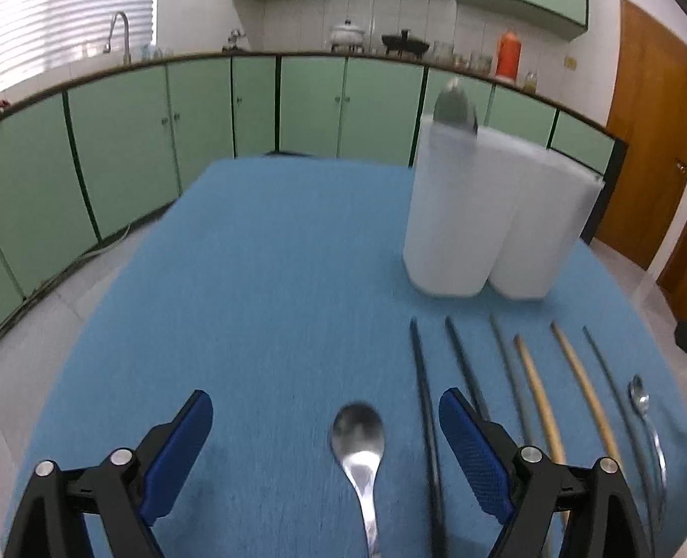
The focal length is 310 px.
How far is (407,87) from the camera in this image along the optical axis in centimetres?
143.3

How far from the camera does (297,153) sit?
1960 mm

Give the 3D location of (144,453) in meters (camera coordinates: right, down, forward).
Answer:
(-0.054, 0.046, 0.061)

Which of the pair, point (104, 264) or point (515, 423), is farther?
point (104, 264)

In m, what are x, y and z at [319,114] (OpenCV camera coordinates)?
(-0.133, -1.030, 1.730)

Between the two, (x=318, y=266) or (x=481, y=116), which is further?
(x=481, y=116)

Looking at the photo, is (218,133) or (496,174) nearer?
(496,174)

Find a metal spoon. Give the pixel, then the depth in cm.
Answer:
(360, 457), 12.6 cm

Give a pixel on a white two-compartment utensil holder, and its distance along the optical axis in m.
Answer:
(492, 211), 0.184 m

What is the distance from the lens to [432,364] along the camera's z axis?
0.17m

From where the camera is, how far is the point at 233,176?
1.227 ft

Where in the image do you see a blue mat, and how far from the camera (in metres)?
(276, 276), 0.222 metres

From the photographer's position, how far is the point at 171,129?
1.14 m

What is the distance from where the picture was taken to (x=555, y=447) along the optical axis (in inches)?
5.02

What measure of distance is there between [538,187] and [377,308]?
14.4 centimetres

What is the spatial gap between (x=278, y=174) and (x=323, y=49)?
2.22 metres

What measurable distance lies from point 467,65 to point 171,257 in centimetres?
182.3

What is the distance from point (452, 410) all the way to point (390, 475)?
0.171 ft

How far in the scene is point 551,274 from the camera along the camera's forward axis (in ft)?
0.73

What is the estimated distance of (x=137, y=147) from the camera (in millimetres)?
1013
